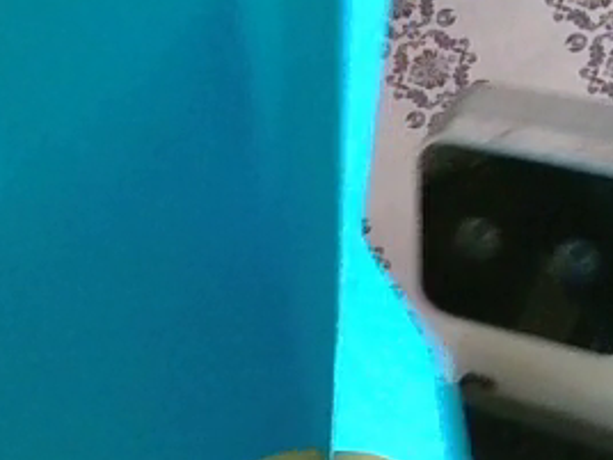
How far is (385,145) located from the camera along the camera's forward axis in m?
0.694

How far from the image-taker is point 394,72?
680 millimetres

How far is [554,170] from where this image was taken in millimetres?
151

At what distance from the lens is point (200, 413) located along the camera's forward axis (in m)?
0.134

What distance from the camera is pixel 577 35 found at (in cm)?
64.1

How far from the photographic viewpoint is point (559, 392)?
0.193 m

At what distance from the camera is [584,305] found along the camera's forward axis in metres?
0.165

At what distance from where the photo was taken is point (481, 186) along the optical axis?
159 mm

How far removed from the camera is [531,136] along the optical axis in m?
0.155
